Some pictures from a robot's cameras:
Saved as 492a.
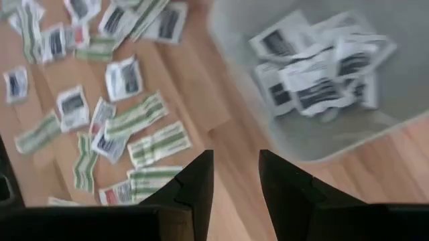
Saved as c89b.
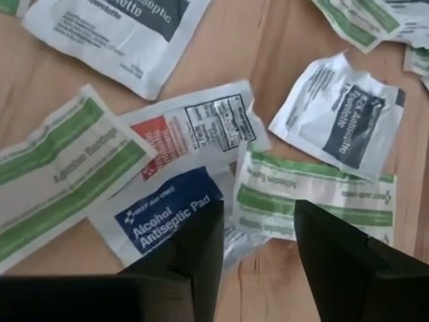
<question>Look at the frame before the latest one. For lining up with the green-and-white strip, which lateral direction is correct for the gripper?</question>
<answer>left</answer>
